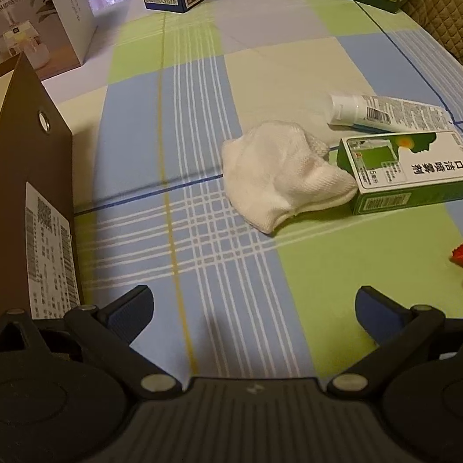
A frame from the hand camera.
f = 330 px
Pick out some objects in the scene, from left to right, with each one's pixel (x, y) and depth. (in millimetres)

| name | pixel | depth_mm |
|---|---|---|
| white cloth | [276, 171] | 215 |
| white tube | [366, 113] | 258 |

